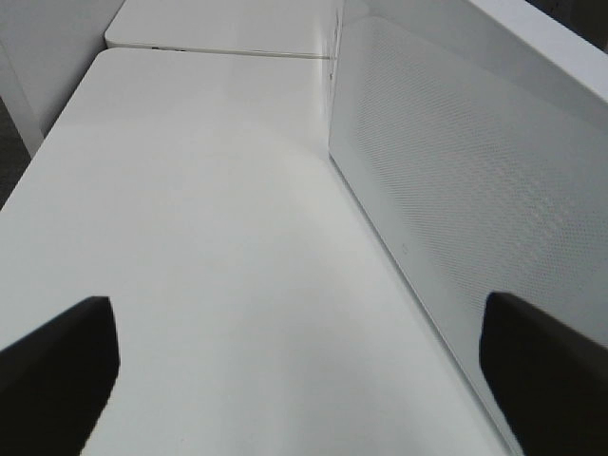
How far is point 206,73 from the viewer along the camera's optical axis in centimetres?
65.7

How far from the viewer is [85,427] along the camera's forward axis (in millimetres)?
104

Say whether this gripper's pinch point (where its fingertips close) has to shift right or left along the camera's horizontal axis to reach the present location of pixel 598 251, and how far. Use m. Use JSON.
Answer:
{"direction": "right", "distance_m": 0.141}

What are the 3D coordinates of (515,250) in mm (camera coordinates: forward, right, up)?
(281, 127, -26)

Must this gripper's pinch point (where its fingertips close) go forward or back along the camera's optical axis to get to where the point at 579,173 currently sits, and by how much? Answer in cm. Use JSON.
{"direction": "forward", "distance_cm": 10.5}

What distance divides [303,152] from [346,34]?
154 mm

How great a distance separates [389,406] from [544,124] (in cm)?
23.1

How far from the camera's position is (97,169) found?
0.526 m

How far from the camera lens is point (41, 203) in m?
0.491

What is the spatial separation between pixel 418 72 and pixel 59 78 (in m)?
0.488

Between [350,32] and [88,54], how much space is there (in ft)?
1.450

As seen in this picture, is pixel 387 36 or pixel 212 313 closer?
pixel 387 36

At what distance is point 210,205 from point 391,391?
0.832 feet

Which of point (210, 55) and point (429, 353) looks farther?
point (210, 55)

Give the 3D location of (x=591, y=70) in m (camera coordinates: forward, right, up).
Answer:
(0.219, 0.134, 0.063)

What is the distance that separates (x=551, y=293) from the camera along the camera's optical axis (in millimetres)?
261

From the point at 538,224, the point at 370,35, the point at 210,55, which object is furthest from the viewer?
the point at 210,55

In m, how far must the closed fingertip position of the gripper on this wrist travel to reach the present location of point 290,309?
0.295

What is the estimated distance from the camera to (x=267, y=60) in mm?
680

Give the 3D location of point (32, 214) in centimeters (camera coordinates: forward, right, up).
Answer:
(48.0, -27.3, -0.7)

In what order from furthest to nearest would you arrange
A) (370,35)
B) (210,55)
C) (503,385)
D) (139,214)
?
(210,55)
(139,214)
(370,35)
(503,385)

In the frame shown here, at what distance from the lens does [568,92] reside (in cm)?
22.0

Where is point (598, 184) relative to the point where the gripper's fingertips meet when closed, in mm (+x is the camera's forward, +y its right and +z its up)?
(96, 136, 42)

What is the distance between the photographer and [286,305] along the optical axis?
1.353 ft

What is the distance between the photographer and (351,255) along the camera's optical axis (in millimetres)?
449

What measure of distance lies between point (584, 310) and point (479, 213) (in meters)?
0.086
